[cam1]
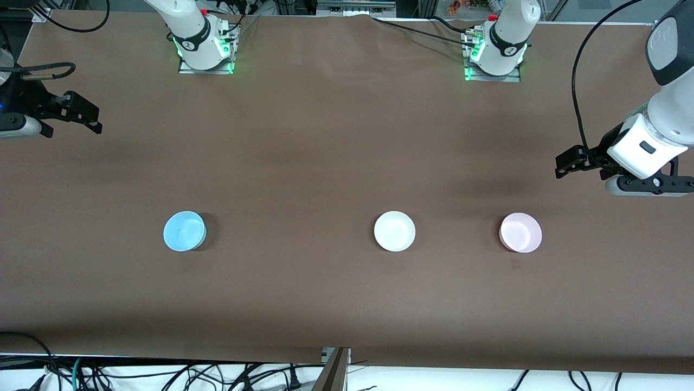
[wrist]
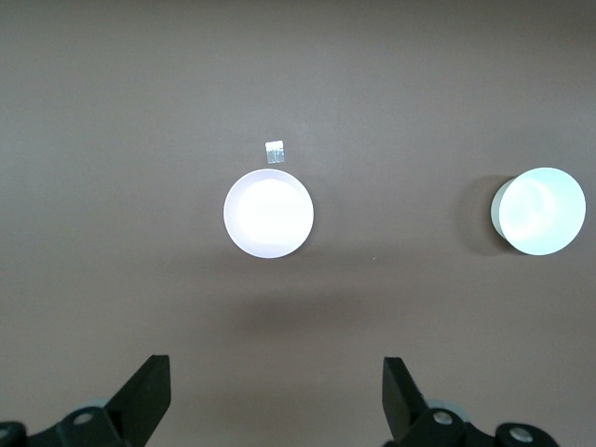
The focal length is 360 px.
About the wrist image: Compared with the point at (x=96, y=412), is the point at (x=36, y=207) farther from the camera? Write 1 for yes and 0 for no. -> 1
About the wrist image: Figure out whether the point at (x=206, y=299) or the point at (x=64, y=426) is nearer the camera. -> The point at (x=64, y=426)
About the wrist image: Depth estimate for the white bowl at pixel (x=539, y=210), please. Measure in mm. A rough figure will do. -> 511 millimeters
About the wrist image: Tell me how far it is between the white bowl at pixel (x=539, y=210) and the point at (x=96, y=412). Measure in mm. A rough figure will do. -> 575 millimeters
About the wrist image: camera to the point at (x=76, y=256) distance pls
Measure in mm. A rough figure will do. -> 532 millimeters
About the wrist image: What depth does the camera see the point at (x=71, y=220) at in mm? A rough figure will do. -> 523 millimeters
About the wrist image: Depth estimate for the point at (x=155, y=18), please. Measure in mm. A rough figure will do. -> 483 millimeters
